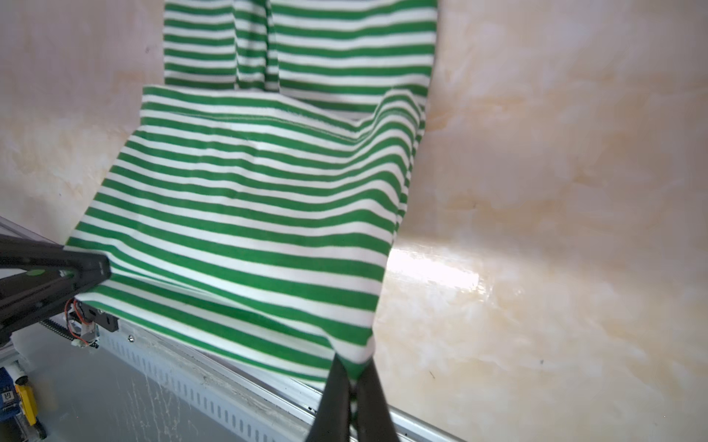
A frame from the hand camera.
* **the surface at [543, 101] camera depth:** 126 millimeters
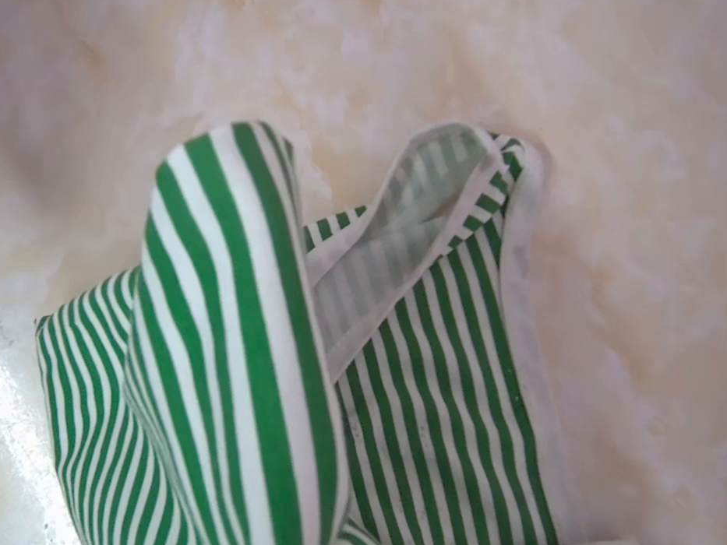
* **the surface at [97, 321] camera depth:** 213 millimeters
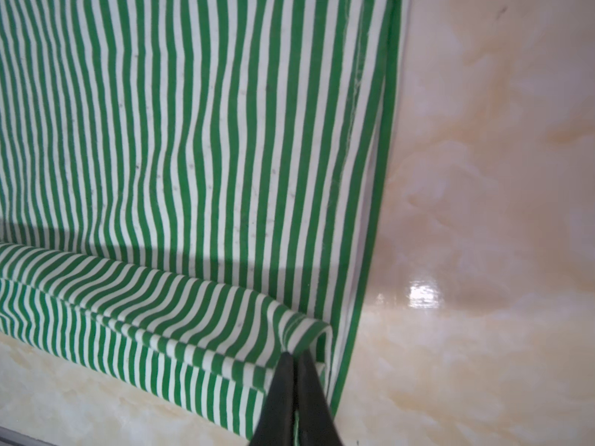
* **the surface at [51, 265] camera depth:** 163 millimeters
